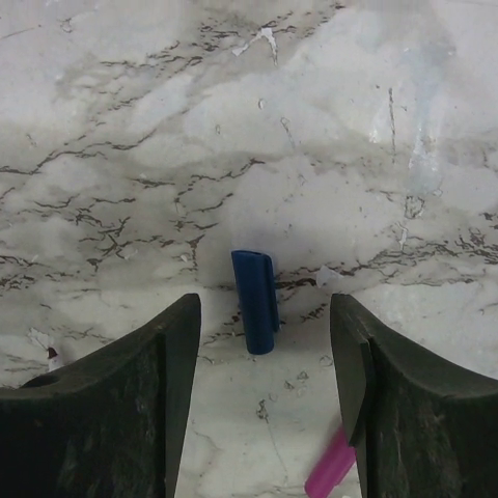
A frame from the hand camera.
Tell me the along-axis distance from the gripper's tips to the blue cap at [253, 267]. Around 0.5in to go.
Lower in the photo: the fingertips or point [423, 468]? Point [423, 468] is lower in the photo.
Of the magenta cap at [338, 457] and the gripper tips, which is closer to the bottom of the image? The magenta cap at [338, 457] is nearer the bottom of the image than the gripper tips.
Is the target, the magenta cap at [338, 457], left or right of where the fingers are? Right, no doubt.
